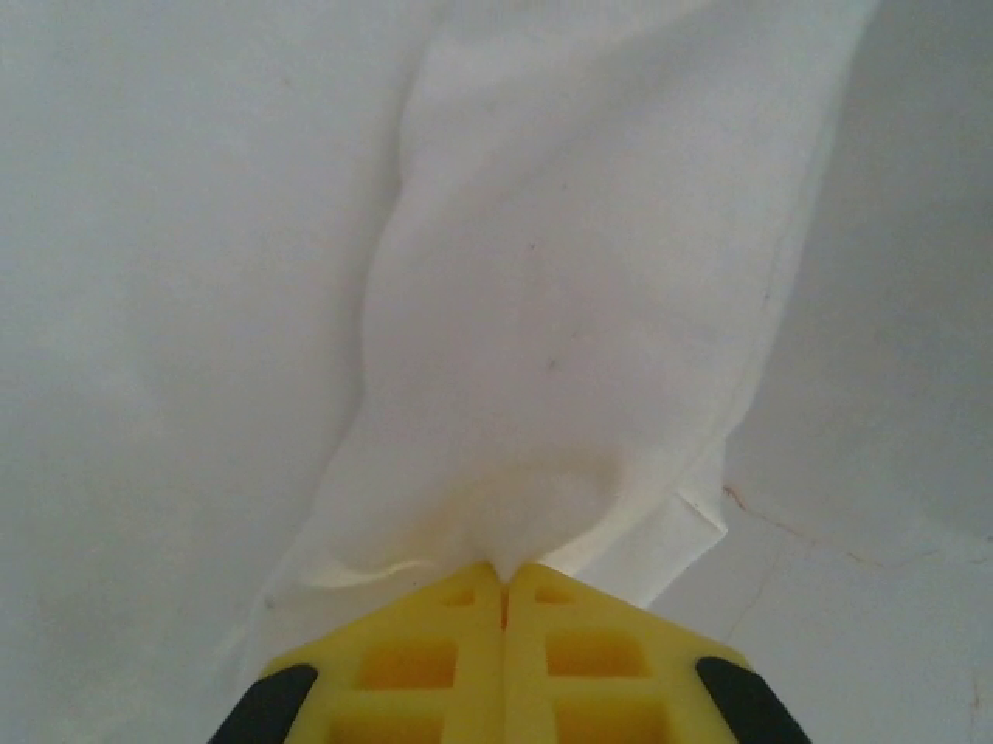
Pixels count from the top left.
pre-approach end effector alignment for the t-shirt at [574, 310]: 1.3 centimeters right, 3.0 centimeters up
